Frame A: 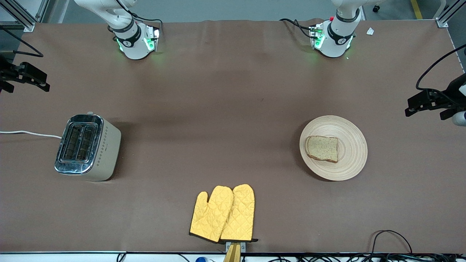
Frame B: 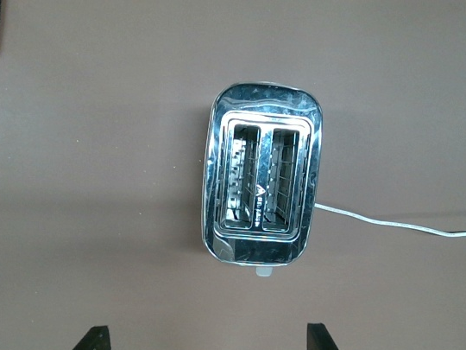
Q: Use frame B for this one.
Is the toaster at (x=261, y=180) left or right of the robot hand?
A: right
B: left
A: A
